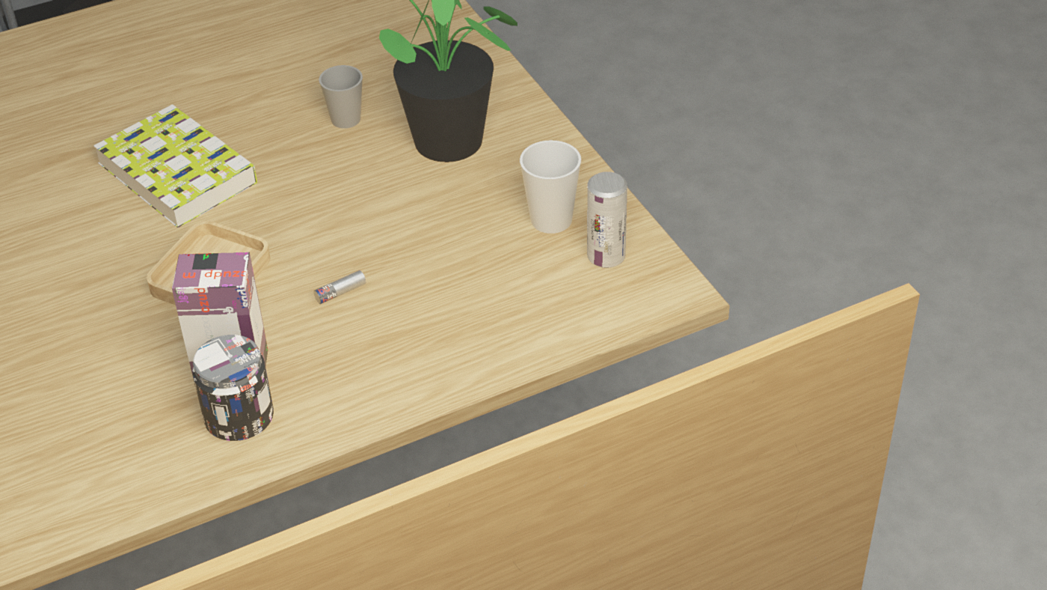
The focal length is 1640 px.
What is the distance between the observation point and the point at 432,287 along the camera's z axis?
7.333 ft

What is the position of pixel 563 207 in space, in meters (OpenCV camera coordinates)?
(0.056, -0.121, 2.274)

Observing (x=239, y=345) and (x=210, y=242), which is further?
(x=210, y=242)

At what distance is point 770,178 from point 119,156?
1.537 meters

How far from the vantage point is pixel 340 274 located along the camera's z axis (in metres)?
2.258

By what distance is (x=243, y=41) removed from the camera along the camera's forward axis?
8.745 ft

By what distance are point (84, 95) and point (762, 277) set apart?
1.371 metres

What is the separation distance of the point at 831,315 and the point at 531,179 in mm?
607

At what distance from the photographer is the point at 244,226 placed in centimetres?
233.5

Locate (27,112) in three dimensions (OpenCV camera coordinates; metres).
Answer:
(-0.770, -0.283, 2.542)

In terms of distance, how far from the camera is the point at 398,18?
8.867ft

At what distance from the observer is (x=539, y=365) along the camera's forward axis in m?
2.123

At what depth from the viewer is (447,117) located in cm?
235.1

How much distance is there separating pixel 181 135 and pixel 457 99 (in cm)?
43.1

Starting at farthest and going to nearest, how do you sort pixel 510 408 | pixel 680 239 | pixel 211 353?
pixel 680 239, pixel 510 408, pixel 211 353

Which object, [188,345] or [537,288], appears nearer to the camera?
[188,345]

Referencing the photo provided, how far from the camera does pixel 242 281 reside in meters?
1.996

